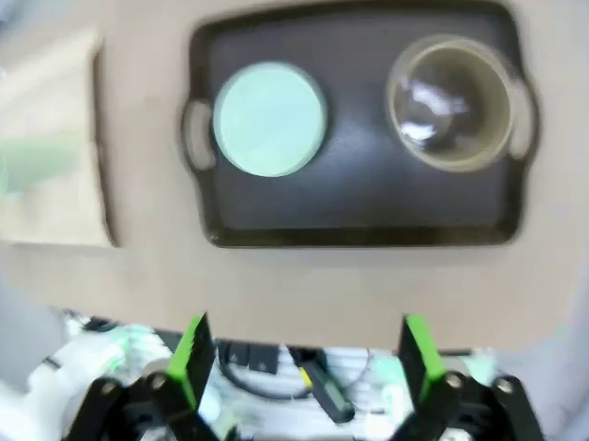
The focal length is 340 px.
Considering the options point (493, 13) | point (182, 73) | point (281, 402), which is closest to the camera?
point (493, 13)

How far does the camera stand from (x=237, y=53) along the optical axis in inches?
14.80

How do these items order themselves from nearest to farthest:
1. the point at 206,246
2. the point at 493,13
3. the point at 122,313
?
the point at 493,13 < the point at 206,246 < the point at 122,313

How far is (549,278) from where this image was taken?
0.357 m

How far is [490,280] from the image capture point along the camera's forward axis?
1.245ft

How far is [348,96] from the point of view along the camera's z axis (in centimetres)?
36.1

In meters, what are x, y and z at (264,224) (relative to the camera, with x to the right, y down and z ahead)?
(-0.037, 0.005, 0.427)

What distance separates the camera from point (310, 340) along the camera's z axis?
46.2 centimetres

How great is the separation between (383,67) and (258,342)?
1.326 feet

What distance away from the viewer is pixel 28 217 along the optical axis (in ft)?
1.748

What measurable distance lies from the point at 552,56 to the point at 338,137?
0.944ft

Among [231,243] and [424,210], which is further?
[231,243]

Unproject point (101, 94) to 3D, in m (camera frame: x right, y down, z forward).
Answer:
(-0.289, -0.190, 0.435)

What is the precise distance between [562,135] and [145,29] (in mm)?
556

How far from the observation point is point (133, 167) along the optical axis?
1.487 feet

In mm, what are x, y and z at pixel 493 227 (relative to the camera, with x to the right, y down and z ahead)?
(233, 8, 356)

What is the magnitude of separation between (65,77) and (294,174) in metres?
0.405

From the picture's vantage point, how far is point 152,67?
1.333 ft

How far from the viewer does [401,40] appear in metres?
0.330

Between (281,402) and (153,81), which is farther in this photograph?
(281,402)

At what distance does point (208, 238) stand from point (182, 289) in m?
0.117

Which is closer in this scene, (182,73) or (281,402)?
(182,73)

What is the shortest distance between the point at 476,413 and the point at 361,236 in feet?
1.036
